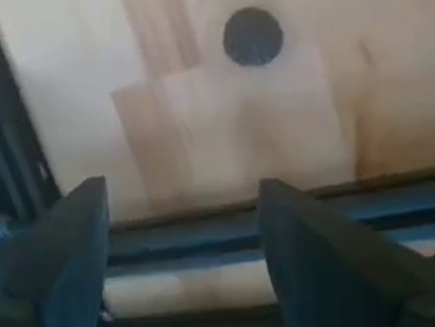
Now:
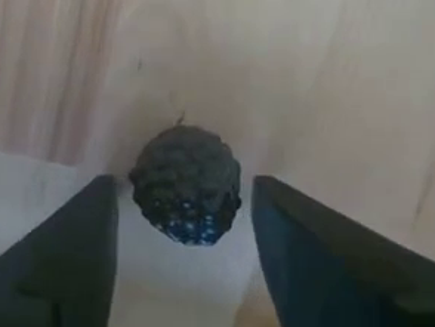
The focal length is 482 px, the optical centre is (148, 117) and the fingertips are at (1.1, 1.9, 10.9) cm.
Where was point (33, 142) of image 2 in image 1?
[176, 63]
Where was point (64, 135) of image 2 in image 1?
[186, 51]
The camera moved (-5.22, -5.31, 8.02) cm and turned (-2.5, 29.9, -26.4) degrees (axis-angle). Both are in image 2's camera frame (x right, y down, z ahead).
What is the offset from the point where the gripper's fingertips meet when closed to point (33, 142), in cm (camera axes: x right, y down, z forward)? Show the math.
In image 1: (176, 63)
Lens distortion: small
With the camera's turn undone = (176, 63) rotated by (2.5, -29.9, 26.4) degrees = (-53, -7)
Parallax in y = -7 - 142 = -149 px
Pixels from centre = -7 - 117 = -124 px
Depth = (focal length × move down - pixels from centre × move ahead) / parallax = (482 × (-5.31) - (-124) × 8.02) / (-149) = (-2559.42 - (-994.48)) / (-149) = -1564.94 / (-149) = 10.5 cm
Right of the camera = (x - centre x) × depth / focal length = (33 - 148) × 10.5 / 482 = -2.5 cm
Down from the camera = (y - centre y) × depth / focal length = (142 - 117) × 10.5 / 482 = 0.5 cm
From the fingertips = (right, down, depth) - fingertips = (-2.5, 0.5, 10.5) - (1.1, 1.9, 10.9) = (-3.6, -1.4, -0.4) cm
Between the fingers? maybe
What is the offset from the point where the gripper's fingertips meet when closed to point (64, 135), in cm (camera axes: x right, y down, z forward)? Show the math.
In image 1: (186, 51)
Lens distortion: small
With the camera's turn undone = (186, 51) rotated by (2.5, -29.9, 26.4) degrees = (-36, -12)
Parallax in y = -12 - 135 = -147 px
Pixels from centre = -12 - 117 = -129 px
Depth = (focal length × move down - pixels from centre × move ahead) / parallax = (482 × (-5.31) - (-129) × 8.02) / (-147) = (-2559.42 - (-1034.58)) / (-147) = -1524.84 / (-147) = 10.4 cm
Right of the camera = (x - centre x) × depth / focal length = (64 - 148) × 10.4 / 482 = -1.8 cm
Down from the camera = (y - centre y) × depth / focal length = (135 - 117) × 10.4 / 482 = 0.4 cm
From the fingertips = (right, down, depth) - fingertips = (-1.8, 0.4, 10.4) - (1.1, 1.9, 10.9) = (-2.9, -1.5, -0.5) cm
Between the fingers? maybe
